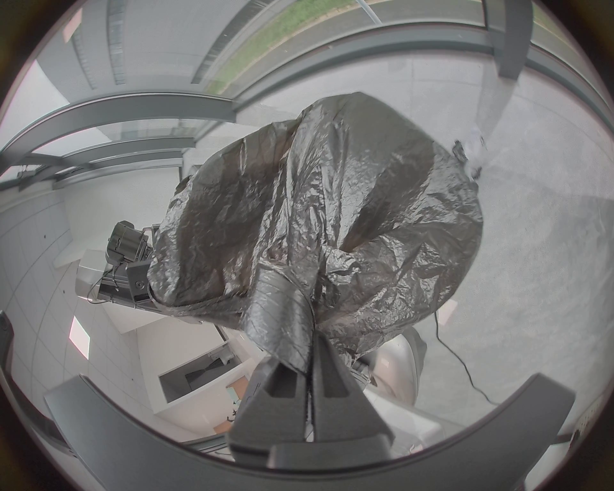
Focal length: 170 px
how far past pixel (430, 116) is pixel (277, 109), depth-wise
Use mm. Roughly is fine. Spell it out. Three hundred seventy millimetres.
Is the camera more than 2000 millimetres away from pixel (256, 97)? No.
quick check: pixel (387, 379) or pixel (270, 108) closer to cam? Pixel (387, 379).
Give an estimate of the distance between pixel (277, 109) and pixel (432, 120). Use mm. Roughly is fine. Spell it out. Seven hundred eight millimetres.
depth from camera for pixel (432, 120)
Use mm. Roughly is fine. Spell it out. Three hundred thirteen millimetres.
